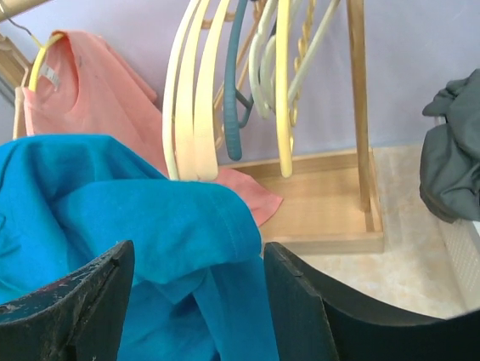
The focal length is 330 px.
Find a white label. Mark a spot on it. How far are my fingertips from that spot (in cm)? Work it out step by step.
Where the fingertips would meet: pixel (199, 250), depth ~ 14.9 cm
White label: pixel (47, 71), depth ~ 50.6 cm
Forward = object depth - fingertip depth = 50.6 - 14.9 = 35.7 cm
Right of the fingertips ~ -24.3 cm
Down from the fingertips ~ -22.6 cm
Straight-line distance = sqrt(forward**2 + right**2 + down**2) = sqrt(35.7**2 + (-24.3)**2 + (-22.6)**2) = 48.7 cm
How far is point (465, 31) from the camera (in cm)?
59.8
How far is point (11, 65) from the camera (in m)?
0.52
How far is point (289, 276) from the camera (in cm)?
10.9
